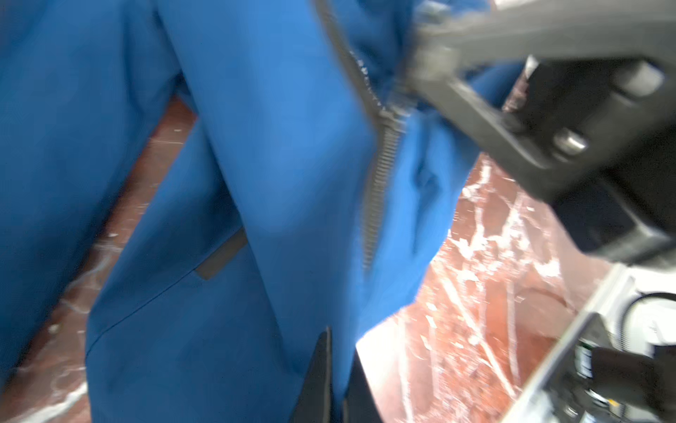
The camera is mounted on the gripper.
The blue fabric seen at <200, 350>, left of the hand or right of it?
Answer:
left
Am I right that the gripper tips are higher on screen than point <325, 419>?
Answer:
Yes.
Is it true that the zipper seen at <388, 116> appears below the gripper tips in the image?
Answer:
No.
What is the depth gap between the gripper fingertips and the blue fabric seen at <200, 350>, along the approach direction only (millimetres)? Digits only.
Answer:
38
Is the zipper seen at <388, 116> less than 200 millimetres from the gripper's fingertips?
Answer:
Yes.
